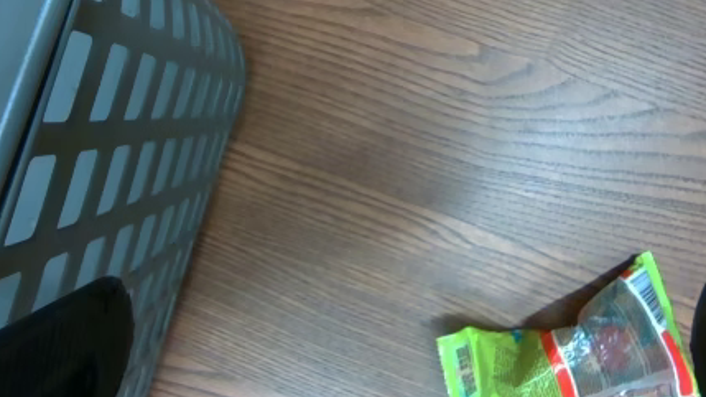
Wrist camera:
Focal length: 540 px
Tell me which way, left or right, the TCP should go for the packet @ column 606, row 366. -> right
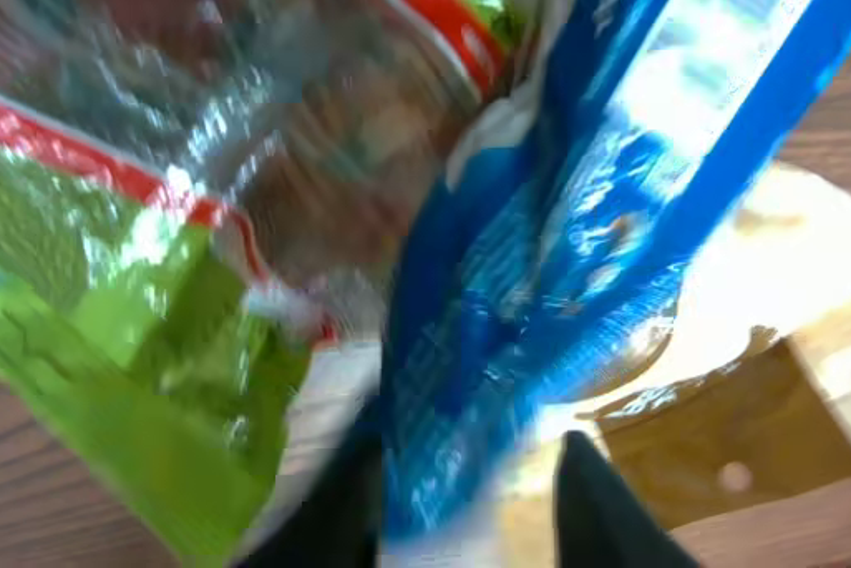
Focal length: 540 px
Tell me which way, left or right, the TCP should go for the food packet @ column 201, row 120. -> left
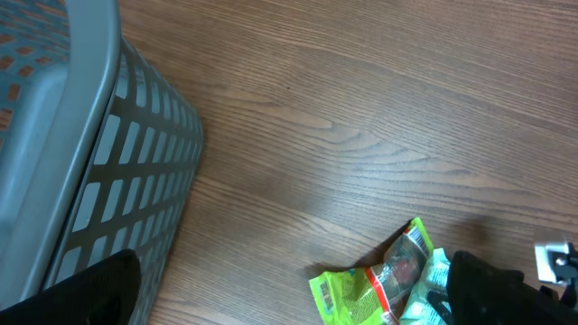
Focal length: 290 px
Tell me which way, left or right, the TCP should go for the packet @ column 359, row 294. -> right
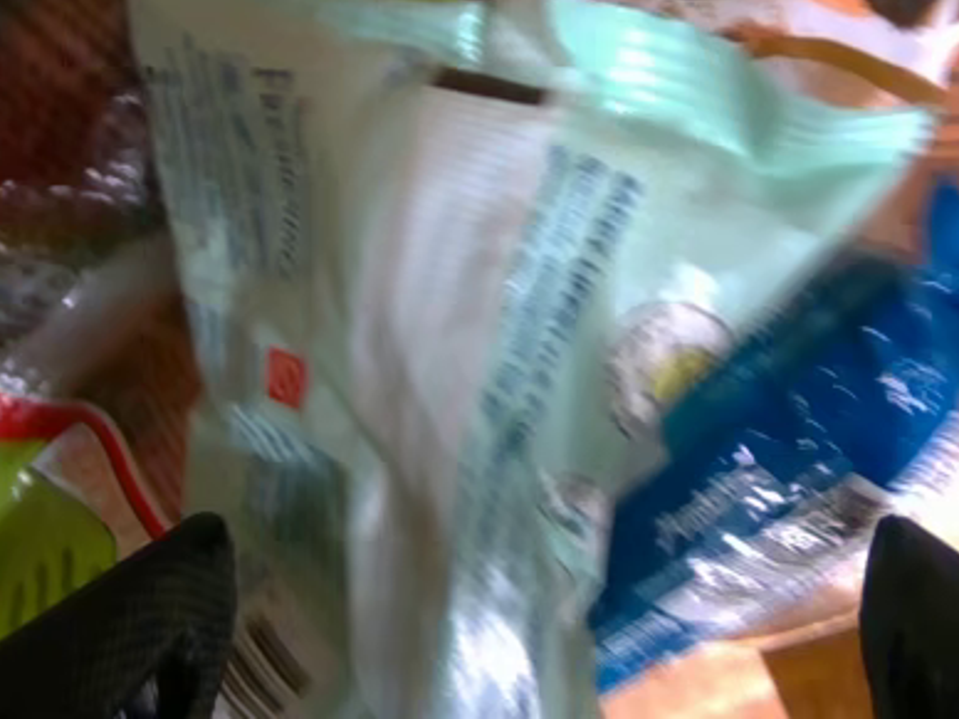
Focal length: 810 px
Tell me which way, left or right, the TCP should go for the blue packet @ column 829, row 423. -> right
